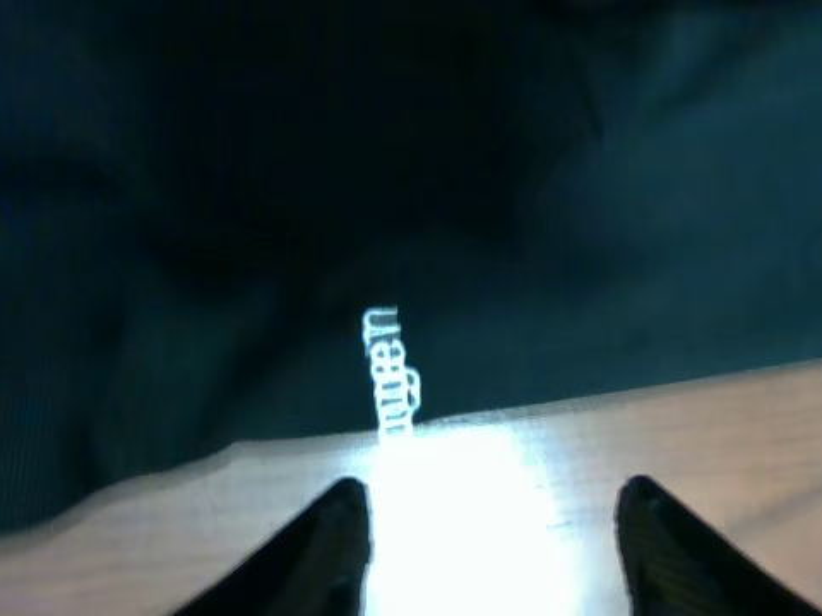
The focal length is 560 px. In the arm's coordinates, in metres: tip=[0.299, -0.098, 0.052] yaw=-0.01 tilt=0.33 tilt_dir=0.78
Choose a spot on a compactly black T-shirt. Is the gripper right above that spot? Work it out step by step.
Compactly black T-shirt: pixel (649, 194)
Spot straight below the gripper: (444, 397)
Gap right in the image ≈ 0.058 m
Gap up in the image ≈ 0.052 m
Image right, in the arm's axes = (cos(yaw), sin(yaw)) = (cos(-0.01), sin(-0.01)) = (1.000, -0.010)
Image up, in the arm's axes = (-sin(yaw), cos(yaw)) = (0.010, 1.000)
Move = gap right · image right + gap up · image up = 0.058 · (1.000, -0.010) + 0.052 · (0.010, 1.000) = (0.059, 0.051) m
Goal = tip + move = (0.299, -0.098) + (0.059, 0.051) = (0.358, -0.047) m
Distance to move = √(0.059² + 0.051²) = 0.078 m
Lined up (within 0.02 m)? 0.078 ≥ 0.02, so no
